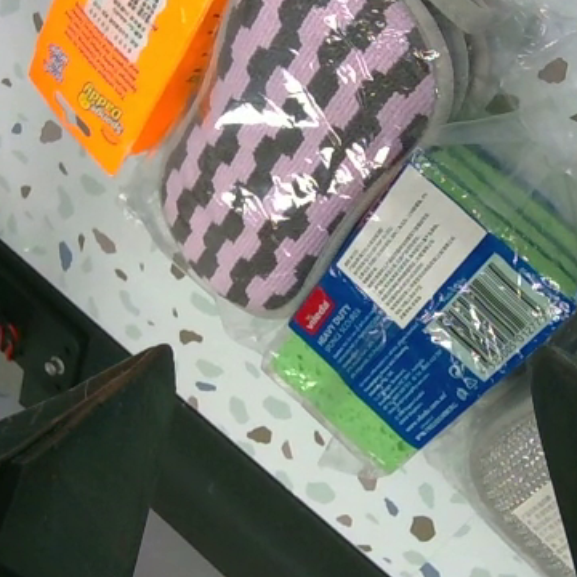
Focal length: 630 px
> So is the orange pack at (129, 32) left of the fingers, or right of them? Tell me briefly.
Left!
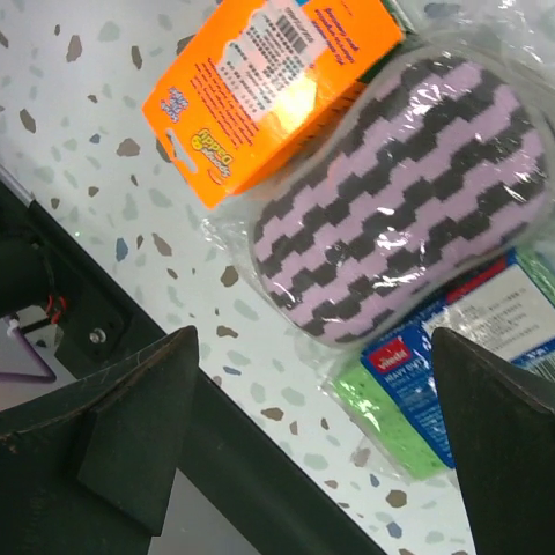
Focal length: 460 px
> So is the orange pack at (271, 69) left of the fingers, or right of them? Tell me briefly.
Left!
